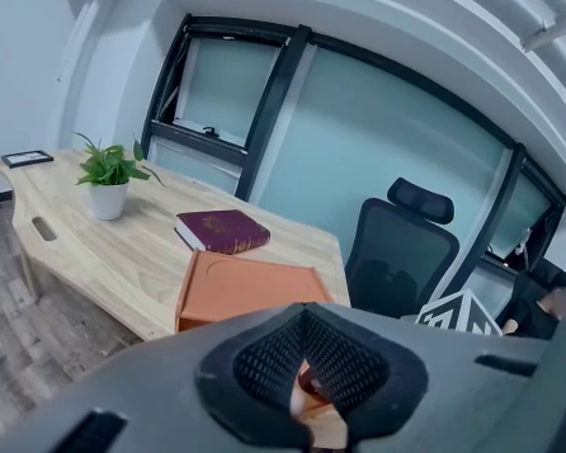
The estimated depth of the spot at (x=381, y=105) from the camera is 929 millimeters.
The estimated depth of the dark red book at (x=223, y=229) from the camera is 504 millimeters.
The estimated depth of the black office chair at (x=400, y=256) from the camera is 811 millimeters.
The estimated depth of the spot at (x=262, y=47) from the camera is 986 millimeters.
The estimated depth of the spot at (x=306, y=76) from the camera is 973 millimeters.
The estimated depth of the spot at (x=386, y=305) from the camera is 822 millimeters.
